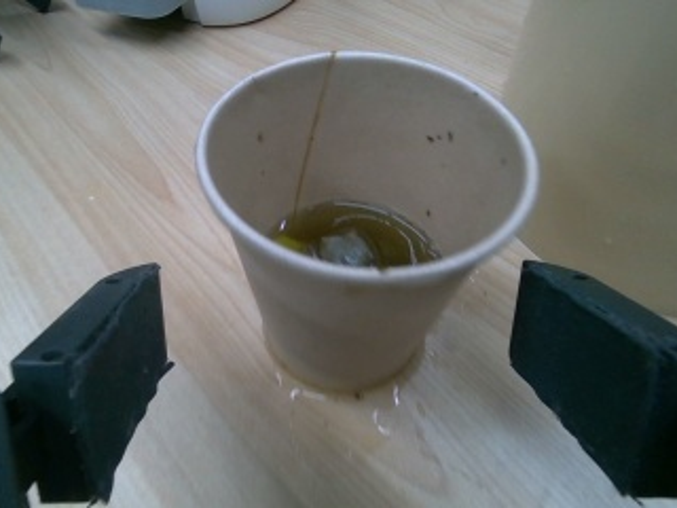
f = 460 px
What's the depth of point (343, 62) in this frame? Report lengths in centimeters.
12.3 centimeters
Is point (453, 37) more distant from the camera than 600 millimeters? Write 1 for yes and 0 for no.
0
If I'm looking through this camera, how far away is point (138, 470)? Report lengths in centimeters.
13.3 centimeters
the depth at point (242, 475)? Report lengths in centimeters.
13.5 centimeters
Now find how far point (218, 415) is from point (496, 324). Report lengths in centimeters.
10.2 centimeters
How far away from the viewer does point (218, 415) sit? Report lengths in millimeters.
145 millimeters
